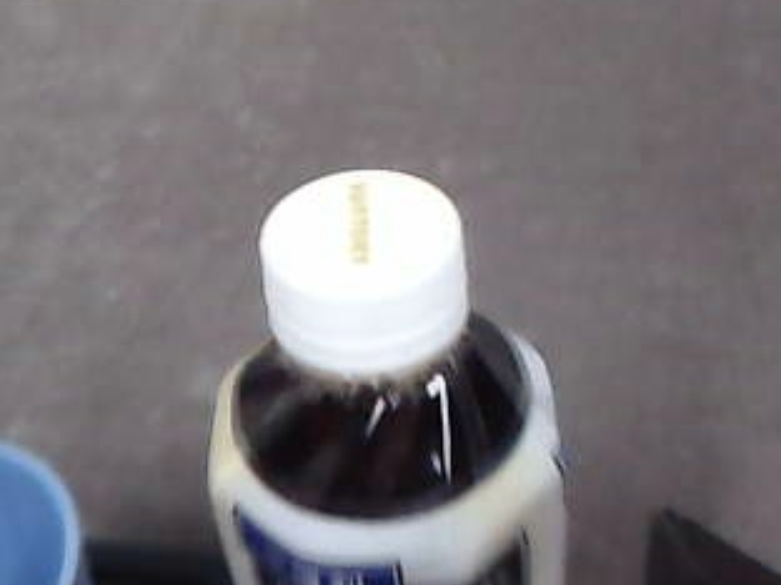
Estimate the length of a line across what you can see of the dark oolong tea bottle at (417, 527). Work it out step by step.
Physical size ≈ 5.9 cm
Edge pixels: (216, 527), (566, 527)
Apparent size = 566 - 216 = 350 px
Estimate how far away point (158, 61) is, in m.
0.61
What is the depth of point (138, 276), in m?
0.48
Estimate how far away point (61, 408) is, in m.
0.43
